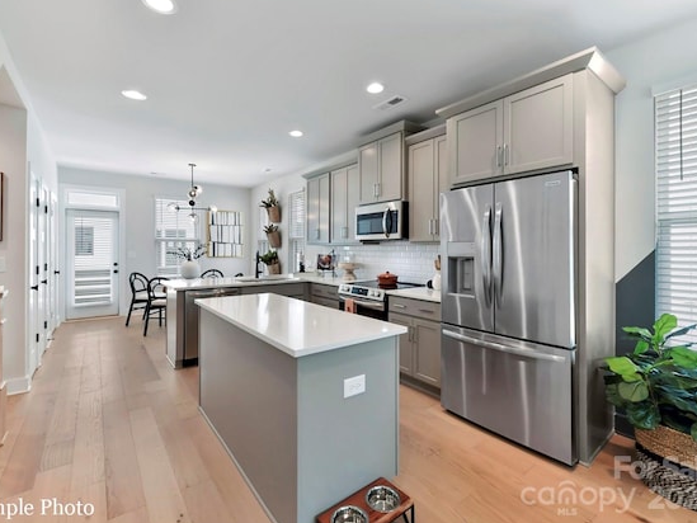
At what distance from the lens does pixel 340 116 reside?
371 centimetres

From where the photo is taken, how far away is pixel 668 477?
1.93m

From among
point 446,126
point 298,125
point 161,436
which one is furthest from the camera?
point 298,125

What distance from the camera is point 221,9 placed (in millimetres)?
2012

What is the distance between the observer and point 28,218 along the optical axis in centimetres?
313

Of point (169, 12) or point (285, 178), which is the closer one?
point (169, 12)

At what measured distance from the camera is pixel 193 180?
7.12m

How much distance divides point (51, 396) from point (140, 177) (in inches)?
189

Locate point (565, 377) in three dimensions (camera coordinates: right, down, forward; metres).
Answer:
(1.34, 0.72, 2.17)

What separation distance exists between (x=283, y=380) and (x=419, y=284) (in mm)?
2708

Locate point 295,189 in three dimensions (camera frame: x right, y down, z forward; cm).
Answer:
(-99, -132, 627)

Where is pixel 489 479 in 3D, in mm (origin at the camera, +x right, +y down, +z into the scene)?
(829, 1287, 2059)

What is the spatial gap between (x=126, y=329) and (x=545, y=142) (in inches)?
242

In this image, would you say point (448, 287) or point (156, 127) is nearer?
point (448, 287)

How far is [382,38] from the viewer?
2.32 m

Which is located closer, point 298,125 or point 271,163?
point 298,125

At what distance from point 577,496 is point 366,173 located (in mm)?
3453

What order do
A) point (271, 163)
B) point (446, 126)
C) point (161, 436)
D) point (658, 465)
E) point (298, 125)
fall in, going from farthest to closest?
1. point (271, 163)
2. point (298, 125)
3. point (446, 126)
4. point (161, 436)
5. point (658, 465)

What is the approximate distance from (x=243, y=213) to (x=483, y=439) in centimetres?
680

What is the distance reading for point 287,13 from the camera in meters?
2.06

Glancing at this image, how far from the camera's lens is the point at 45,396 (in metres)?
2.97

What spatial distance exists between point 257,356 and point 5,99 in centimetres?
321

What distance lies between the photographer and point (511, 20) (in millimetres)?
2157
